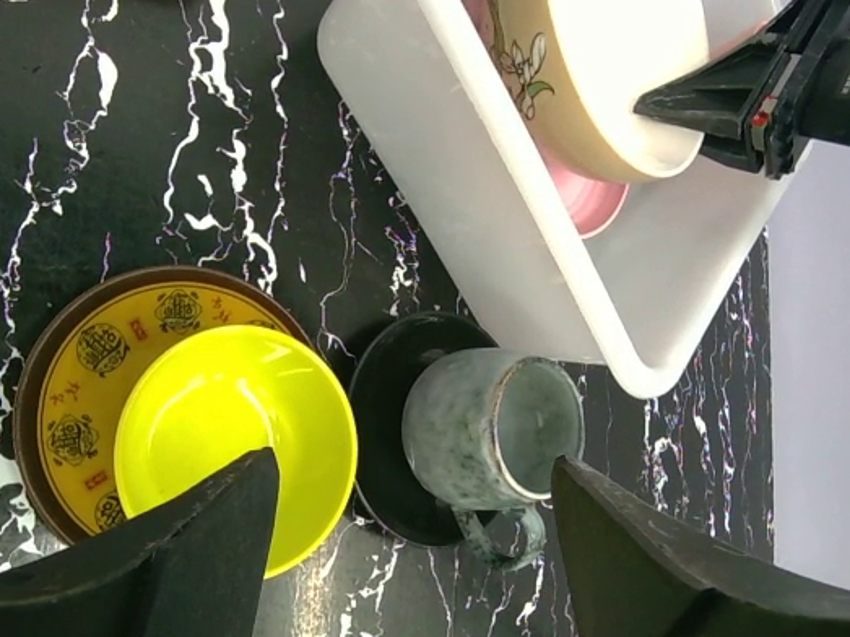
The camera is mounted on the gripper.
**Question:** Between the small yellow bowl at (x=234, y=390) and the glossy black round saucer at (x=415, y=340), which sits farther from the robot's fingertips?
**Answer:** glossy black round saucer

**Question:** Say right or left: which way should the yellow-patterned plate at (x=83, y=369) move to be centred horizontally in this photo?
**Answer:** right

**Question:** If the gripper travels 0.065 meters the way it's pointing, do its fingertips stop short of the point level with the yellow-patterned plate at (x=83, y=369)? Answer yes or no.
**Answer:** yes

